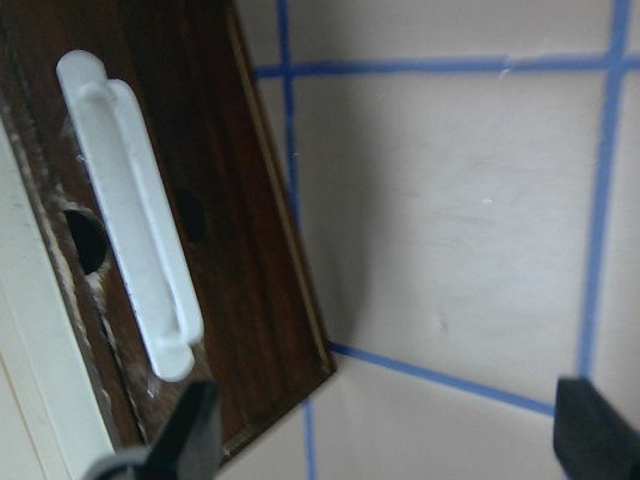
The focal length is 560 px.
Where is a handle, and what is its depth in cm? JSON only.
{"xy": [103, 105], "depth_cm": 32.8}
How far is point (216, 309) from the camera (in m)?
0.397
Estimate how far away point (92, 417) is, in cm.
32.3
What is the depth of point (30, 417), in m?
0.299
